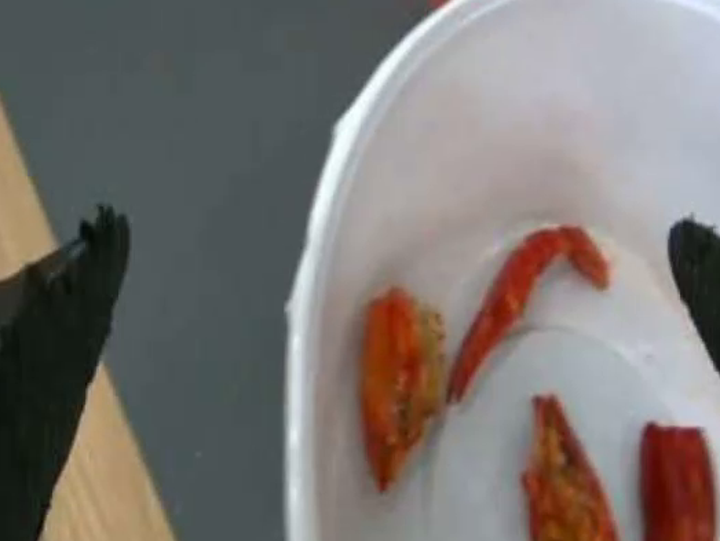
Between pixel (x=277, y=7) and pixel (x=393, y=313), the object deeper in the scene is pixel (x=277, y=7).
The distance separating the red scraps at pixel (x=543, y=405) and pixel (x=439, y=373) is roughly 47 millimetres.
In this image, the depth of pixel (x=560, y=474) is roughly 248 millimetres.
In this image, the depth of the red scraps at pixel (x=543, y=405) is roughly 262 millimetres.
The z-distance from the camera to pixel (x=706, y=424) is 272 millimetres.
Pixel (x=490, y=256) sits 285 millimetres from the camera.
